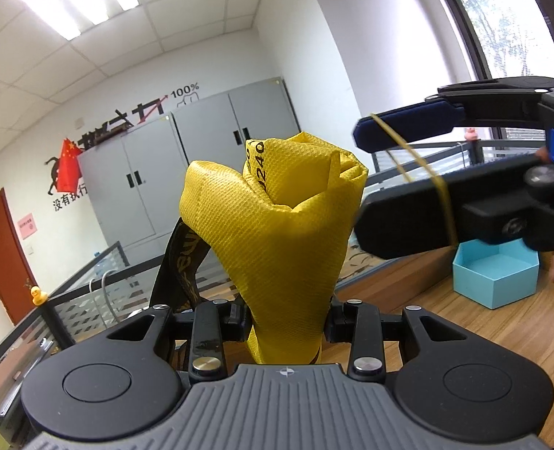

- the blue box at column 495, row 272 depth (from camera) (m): 0.59
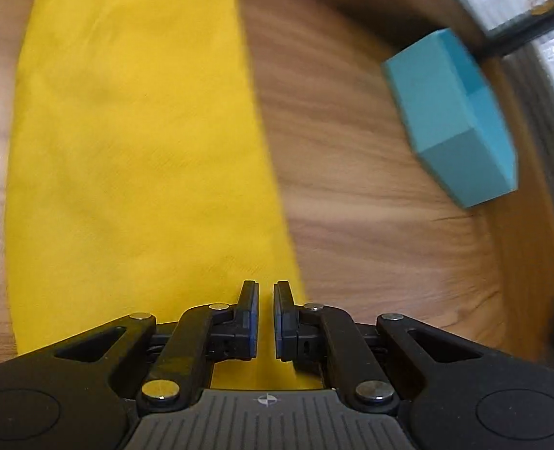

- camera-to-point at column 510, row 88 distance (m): 0.51
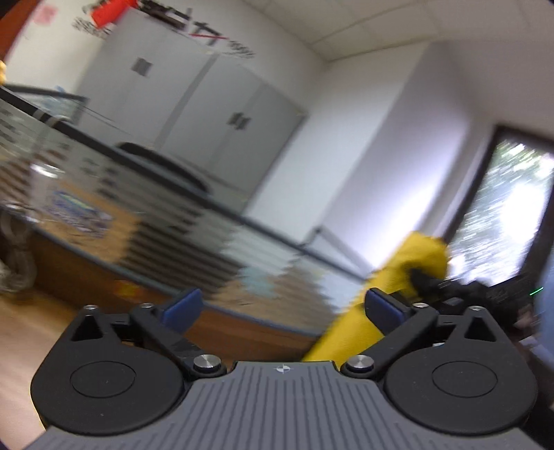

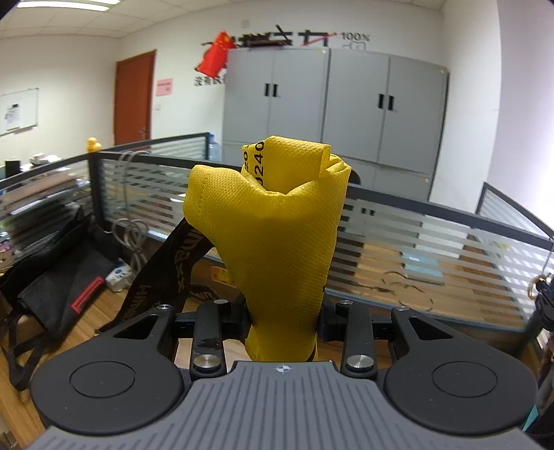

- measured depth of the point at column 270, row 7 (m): 2.06
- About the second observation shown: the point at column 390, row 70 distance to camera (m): 0.43
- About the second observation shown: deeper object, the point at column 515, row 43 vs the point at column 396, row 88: point at column 515, row 43
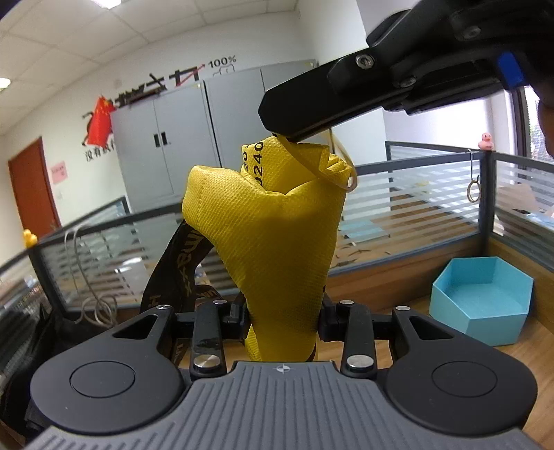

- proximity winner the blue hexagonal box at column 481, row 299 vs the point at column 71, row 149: blue hexagonal box at column 481, row 299
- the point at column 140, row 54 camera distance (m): 2.04
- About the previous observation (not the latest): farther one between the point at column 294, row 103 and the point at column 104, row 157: point at column 294, row 103
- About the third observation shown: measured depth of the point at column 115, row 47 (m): 1.38
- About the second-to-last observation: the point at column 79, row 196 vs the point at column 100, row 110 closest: point at column 79, row 196
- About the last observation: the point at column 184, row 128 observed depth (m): 1.99
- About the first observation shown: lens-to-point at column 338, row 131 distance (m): 1.60
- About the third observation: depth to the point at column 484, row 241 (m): 1.47
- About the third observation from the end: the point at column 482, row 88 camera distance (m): 1.31
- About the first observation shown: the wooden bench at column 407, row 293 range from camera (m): 0.67
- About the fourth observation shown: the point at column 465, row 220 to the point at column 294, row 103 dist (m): 1.96
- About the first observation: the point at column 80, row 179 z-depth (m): 2.17
